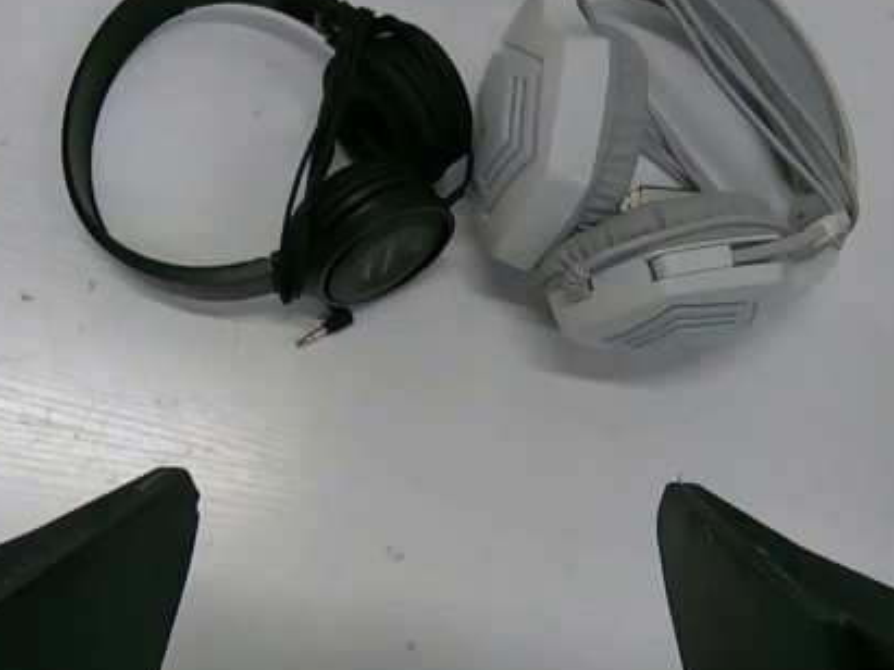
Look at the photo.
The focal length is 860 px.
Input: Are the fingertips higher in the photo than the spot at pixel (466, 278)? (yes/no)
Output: No.
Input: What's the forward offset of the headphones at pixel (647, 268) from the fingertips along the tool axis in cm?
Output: About 16.8 cm.
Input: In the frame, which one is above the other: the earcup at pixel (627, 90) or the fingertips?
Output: In the frame, the earcup at pixel (627, 90) is above the fingertips.
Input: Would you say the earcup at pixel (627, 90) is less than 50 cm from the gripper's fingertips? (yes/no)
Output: yes
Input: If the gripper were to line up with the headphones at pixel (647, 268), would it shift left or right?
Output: From what I can see, right.
